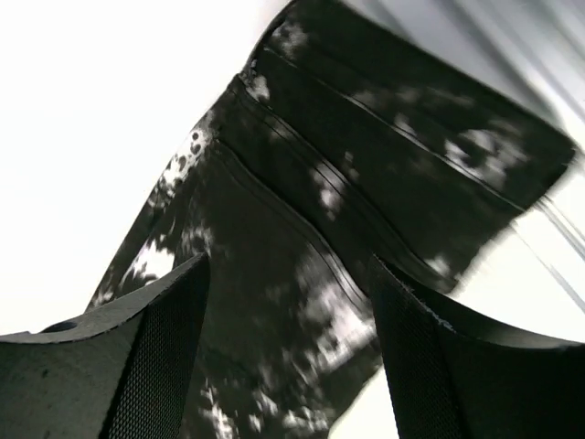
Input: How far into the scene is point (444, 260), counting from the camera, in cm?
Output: 20.3 centimetres
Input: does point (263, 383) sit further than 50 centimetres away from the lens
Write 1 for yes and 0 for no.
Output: 0
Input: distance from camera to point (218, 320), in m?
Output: 0.291 metres
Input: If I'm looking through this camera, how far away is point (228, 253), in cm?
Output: 25.8 centimetres
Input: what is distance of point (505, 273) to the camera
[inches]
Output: 9.3 inches
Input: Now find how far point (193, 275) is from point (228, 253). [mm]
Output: 133 millimetres
